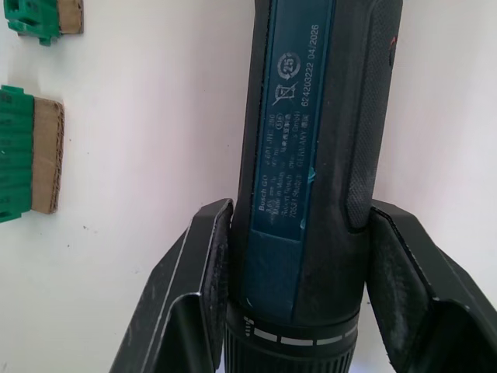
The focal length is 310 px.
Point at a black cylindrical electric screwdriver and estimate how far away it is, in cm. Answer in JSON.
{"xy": [323, 54], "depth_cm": 6.7}
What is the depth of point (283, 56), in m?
0.070
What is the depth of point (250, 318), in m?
0.079
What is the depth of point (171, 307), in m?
0.057
